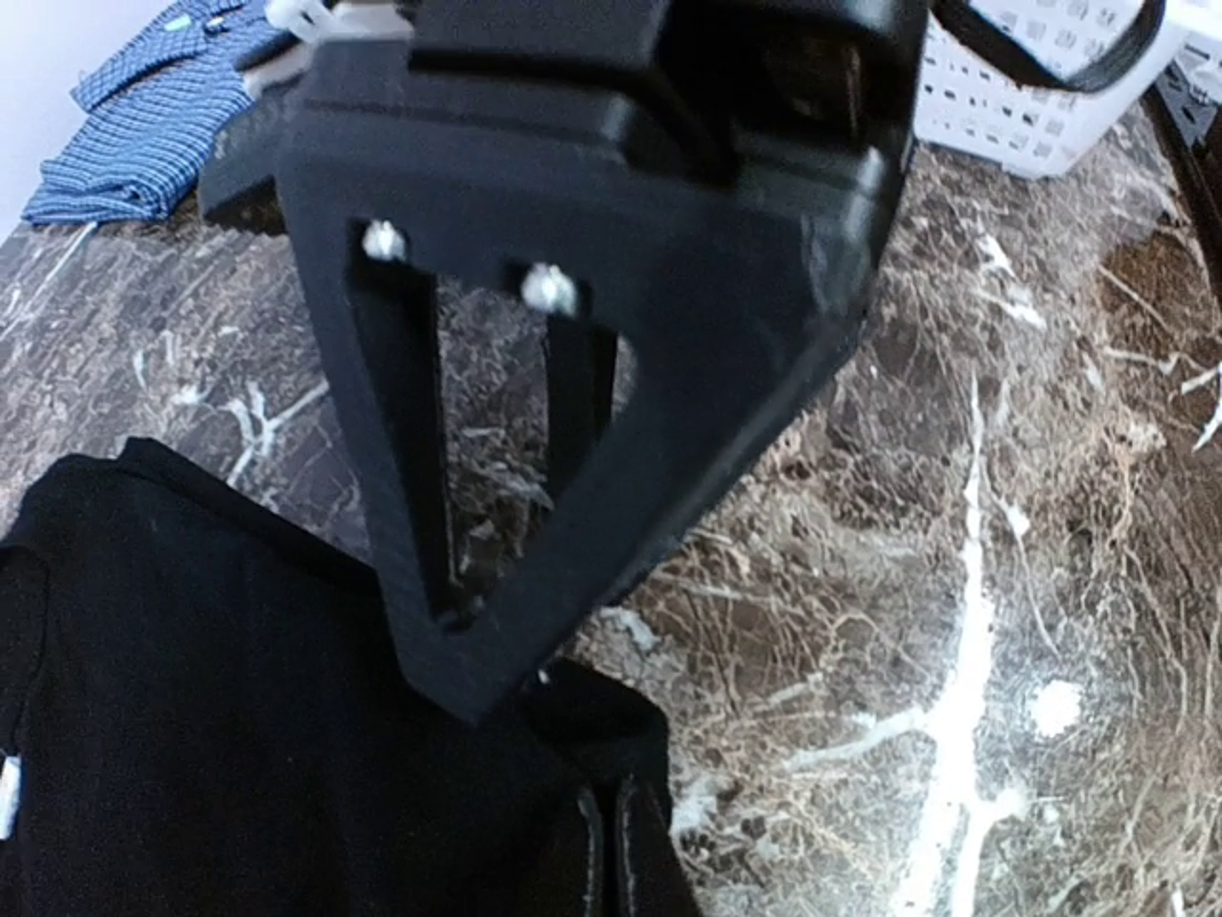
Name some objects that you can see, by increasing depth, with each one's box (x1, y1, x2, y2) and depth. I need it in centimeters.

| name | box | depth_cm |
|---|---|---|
| white plastic basket | [916, 0, 1222, 178] | 18.9 |
| blue checkered shirt | [23, 0, 279, 224] | 30.1 |

